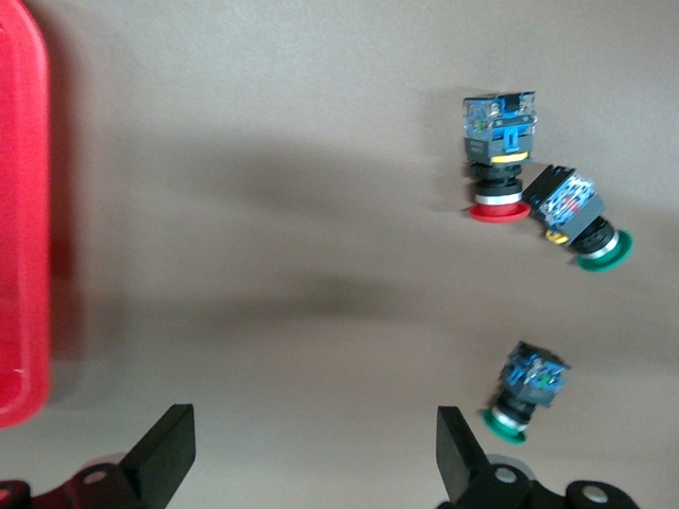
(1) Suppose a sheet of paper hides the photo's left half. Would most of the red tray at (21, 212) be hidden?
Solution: yes
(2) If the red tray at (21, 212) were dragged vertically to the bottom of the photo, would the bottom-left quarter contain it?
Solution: yes
